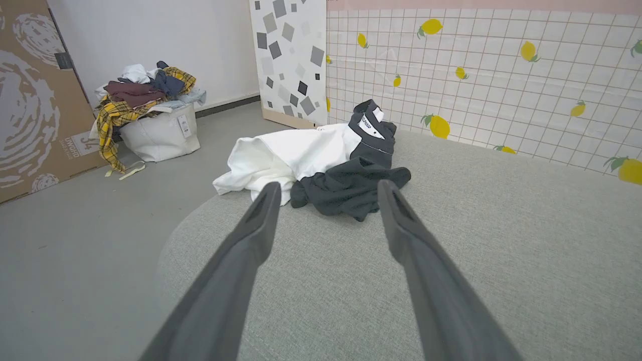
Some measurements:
grip width for the garment seen at <137, 93>:
102 millimeters
the large cardboard box seen at <47, 149> observed depth:
1015 millimeters
